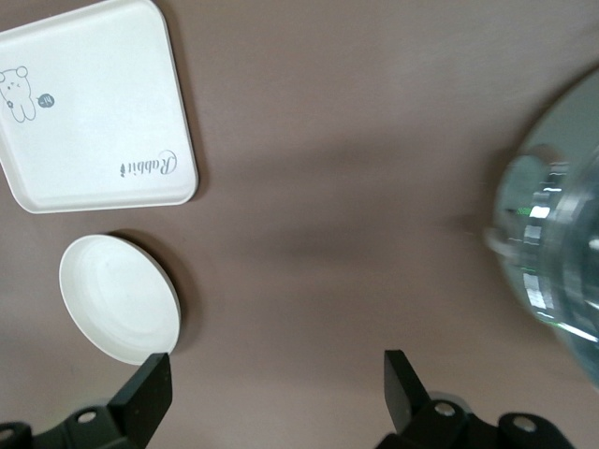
Sweeping sideways from the photo's centre, which direction gets you to the edge without ever passing the plate at (119, 295), left or right?
Right.

If the two vertical halves of the frame changed places, would the part of the plate at (119, 295) be found to the right of the centre line?
Yes.

